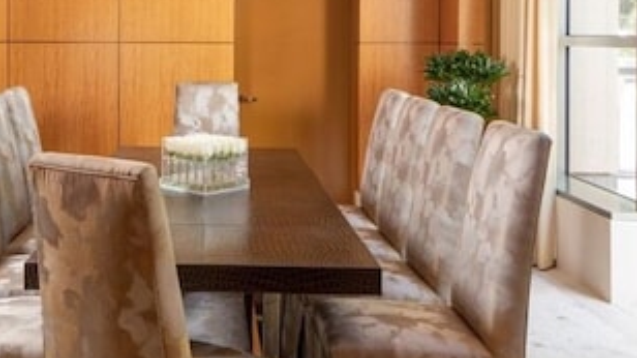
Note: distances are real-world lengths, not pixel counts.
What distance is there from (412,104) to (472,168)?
36.6 inches

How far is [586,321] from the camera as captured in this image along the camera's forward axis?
4.98 metres

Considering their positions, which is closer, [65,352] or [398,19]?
[65,352]

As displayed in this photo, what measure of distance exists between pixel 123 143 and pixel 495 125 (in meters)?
4.35

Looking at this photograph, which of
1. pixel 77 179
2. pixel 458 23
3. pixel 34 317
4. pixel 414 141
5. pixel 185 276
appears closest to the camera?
pixel 77 179

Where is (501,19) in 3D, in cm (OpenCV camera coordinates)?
(115, -101, 657)

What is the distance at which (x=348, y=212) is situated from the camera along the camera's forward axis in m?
5.01

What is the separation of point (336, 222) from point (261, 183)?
82 centimetres

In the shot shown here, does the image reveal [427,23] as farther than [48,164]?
Yes

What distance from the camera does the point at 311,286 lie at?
8.34 feet

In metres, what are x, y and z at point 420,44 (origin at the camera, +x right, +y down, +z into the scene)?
(0.71, -0.94, 7.20)

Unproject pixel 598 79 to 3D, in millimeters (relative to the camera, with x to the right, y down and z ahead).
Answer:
(1565, -565, 5941)

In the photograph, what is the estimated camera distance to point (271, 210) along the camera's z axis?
3333 mm

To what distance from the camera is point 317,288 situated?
2544 millimetres

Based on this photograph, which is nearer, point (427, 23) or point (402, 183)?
point (402, 183)

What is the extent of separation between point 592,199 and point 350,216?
5.64ft

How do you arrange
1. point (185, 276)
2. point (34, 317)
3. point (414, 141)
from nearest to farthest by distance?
1. point (185, 276)
2. point (34, 317)
3. point (414, 141)

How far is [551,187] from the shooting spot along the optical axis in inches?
239

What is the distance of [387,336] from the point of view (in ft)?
9.68

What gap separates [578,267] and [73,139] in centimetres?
344

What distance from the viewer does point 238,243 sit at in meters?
2.77

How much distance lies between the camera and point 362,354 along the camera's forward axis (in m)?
2.91

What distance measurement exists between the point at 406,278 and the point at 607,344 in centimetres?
141
